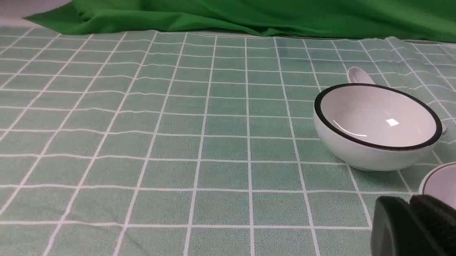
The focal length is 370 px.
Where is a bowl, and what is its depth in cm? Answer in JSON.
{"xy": [379, 126], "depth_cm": 37.6}
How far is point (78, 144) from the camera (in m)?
0.354
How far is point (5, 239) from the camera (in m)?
0.264
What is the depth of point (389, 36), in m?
0.643
